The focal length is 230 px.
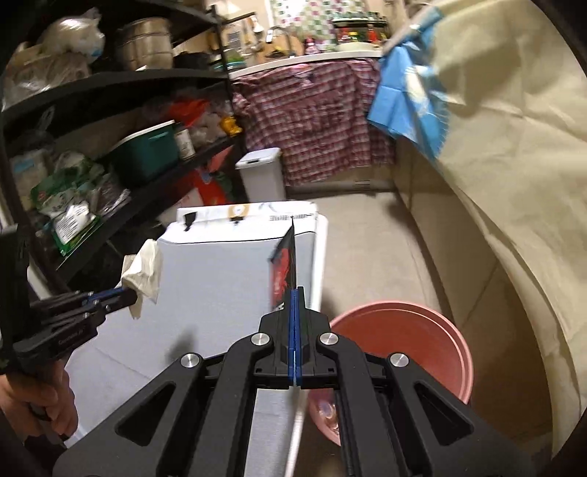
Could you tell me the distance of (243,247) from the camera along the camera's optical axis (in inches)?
18.86

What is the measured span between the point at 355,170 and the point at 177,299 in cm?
112.1

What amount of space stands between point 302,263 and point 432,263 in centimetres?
62.4

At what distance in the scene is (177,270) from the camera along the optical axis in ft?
1.476

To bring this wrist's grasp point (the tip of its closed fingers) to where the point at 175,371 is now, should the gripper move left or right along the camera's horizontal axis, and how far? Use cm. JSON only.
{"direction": "left", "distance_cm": 4.0}

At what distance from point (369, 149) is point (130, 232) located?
114.8 cm

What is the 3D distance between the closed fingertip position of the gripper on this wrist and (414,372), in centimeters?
8.2

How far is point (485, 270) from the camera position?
31.0cm

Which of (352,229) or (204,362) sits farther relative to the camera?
(352,229)

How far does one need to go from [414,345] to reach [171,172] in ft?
2.641

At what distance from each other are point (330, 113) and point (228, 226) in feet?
2.769

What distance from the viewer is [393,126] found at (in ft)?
2.169

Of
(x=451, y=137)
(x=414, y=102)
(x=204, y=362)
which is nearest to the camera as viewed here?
(x=204, y=362)

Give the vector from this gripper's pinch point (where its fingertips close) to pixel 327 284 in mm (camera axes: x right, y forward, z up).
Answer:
(117, 650, -117)

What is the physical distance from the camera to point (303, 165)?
1193 millimetres

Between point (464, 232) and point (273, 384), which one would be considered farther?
point (464, 232)

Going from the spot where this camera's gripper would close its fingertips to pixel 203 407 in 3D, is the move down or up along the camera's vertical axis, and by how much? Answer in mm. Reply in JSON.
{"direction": "down", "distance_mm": 19}

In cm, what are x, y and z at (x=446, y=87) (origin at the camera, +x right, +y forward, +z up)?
(28.9, 27.6, 28.9)

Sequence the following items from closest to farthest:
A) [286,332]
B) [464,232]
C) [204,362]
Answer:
[204,362] → [286,332] → [464,232]

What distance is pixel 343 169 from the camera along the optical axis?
46.32 inches

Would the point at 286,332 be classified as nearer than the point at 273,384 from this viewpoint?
No

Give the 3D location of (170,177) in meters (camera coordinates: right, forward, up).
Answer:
(-0.397, 0.633, 0.205)

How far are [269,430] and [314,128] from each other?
1.202 meters

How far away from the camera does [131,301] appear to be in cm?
17.6

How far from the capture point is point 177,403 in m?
0.045

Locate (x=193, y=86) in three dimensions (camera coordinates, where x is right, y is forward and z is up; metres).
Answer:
(-0.538, 0.919, 0.834)

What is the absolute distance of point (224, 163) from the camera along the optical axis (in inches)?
44.48
